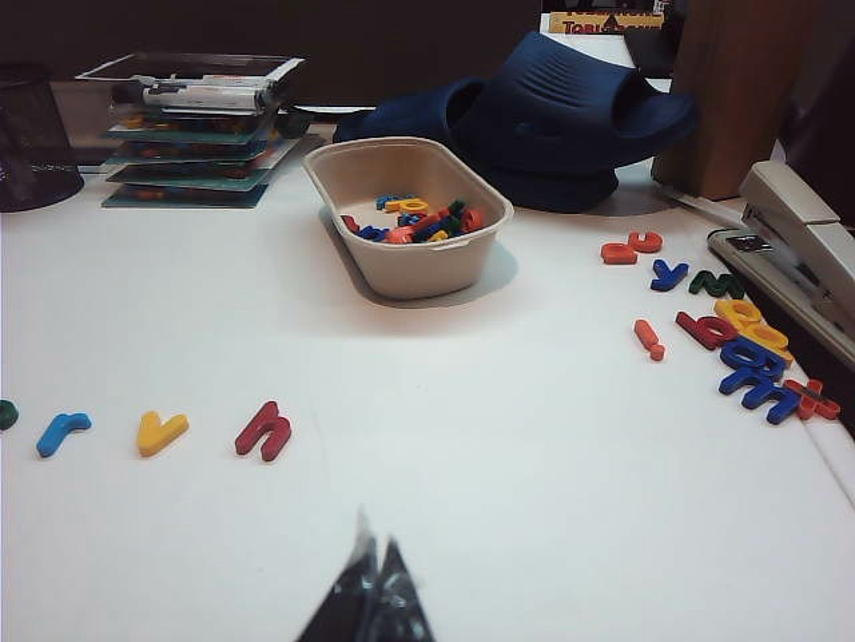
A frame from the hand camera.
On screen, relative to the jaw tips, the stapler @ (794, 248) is higher.
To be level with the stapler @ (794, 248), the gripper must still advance 0.283 metres.
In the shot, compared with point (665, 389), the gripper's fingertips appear lower.
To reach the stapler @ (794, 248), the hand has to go right.
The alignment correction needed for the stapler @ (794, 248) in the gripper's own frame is 0.222 metres right and 0.076 metres down.
